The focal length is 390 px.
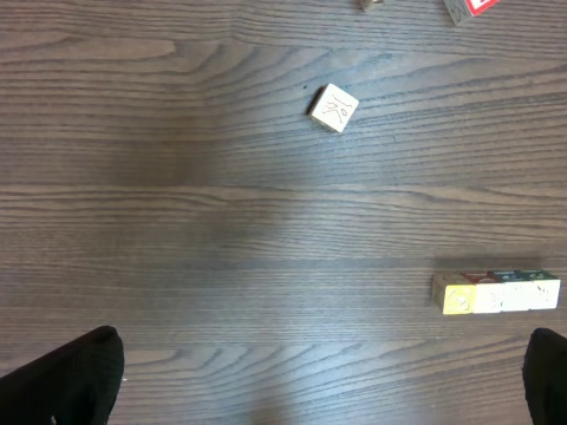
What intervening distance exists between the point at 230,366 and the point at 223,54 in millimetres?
295

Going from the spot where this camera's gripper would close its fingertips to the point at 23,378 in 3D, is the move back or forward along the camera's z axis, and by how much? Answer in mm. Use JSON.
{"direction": "back", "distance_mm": 23}

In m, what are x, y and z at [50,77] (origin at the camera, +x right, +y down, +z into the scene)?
(-0.190, -0.111, 0.331)

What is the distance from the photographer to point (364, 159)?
35.2 centimetres

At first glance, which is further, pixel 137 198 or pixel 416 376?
pixel 416 376

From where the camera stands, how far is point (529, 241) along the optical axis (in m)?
0.373

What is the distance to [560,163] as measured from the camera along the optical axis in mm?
357

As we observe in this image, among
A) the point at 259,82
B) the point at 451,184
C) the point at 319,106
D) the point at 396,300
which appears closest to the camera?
the point at 319,106

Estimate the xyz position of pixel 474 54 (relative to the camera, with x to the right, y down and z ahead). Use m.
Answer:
(0.175, -0.144, 0.335)

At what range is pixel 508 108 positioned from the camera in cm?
34.5

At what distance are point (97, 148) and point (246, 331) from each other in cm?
21.5

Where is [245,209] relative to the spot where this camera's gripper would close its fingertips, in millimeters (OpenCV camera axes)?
(-42, -37, 263)

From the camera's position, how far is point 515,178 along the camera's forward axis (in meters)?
0.359

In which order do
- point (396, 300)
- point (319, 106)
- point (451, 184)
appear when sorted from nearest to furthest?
1. point (319, 106)
2. point (451, 184)
3. point (396, 300)

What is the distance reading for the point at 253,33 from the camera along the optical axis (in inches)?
12.92

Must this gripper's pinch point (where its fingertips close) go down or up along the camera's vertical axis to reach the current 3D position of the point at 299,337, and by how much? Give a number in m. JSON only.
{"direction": "down", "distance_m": 0.092}

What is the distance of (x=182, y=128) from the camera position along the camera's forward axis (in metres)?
0.342

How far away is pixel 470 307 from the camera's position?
35.3 cm

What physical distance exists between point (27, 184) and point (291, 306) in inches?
10.10

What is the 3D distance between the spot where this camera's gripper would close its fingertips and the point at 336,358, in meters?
0.323

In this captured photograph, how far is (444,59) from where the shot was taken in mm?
335

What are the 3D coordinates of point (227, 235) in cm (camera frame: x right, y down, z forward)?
(-5.1, 2.1, 36.3)

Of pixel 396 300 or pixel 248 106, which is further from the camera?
pixel 396 300

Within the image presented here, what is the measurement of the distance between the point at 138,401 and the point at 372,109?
0.319 meters

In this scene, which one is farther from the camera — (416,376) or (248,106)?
(416,376)

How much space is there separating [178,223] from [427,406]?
329 millimetres

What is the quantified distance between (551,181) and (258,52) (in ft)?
1.017
